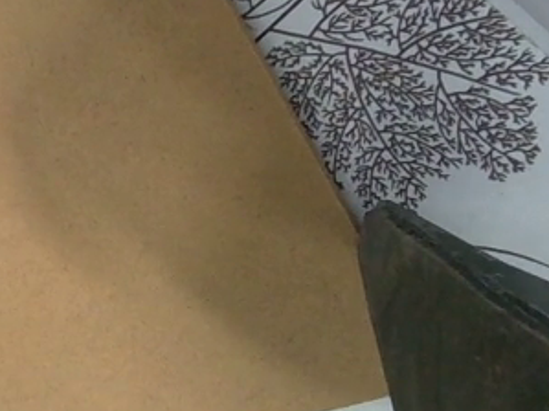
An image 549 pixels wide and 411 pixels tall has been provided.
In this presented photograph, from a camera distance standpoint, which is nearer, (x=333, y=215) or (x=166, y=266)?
(x=333, y=215)

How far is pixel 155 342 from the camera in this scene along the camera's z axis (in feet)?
0.63

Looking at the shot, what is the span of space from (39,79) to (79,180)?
2.5cm

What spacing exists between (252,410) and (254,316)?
0.03 metres

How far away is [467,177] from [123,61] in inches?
2.80

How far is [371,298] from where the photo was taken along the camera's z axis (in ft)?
0.49

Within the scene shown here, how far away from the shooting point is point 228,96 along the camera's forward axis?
0.518 feet

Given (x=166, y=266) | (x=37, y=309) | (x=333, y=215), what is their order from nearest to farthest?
(x=333, y=215) → (x=166, y=266) → (x=37, y=309)

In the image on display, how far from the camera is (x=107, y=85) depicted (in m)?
0.17

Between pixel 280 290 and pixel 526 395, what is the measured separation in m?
0.08

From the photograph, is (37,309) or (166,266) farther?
(37,309)

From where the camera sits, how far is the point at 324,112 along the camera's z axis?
15.4 centimetres

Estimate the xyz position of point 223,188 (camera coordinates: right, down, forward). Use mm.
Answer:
(-11, -4, 167)

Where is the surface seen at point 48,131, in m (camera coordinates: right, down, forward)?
(-0.052, -0.017, 0.178)

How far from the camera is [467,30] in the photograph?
140mm

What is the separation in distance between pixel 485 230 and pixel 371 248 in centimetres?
2.1

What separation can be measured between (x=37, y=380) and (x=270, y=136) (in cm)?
10.2

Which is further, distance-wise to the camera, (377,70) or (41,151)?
(41,151)

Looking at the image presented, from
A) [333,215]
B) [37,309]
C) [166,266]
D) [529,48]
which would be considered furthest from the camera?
[37,309]

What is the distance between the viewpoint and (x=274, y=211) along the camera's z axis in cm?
16.5

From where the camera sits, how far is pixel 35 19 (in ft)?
0.55

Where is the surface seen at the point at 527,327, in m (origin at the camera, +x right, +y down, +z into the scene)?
(0.027, 0.013, 0.094)

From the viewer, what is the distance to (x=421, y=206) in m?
0.15
